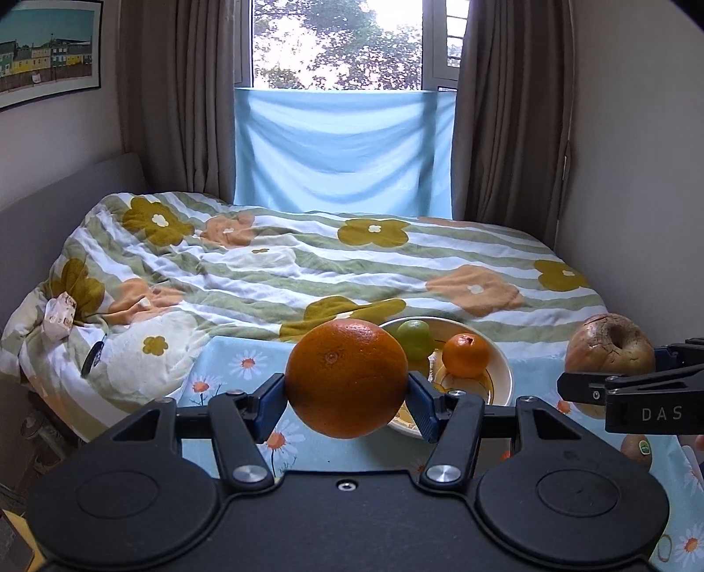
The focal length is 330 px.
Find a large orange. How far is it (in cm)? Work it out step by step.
Location: (346, 370)
Endpoints: (285, 378), (407, 378)
Apparent size = 407 - 285 = 122 px
True size ≈ 5.2 cm
Distance from the camera = focal length · true size / apparent size = 330 · 5.2 / 122 = 14.1 cm
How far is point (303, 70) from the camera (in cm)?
132.2
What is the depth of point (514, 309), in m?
0.837
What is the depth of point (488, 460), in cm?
30.2
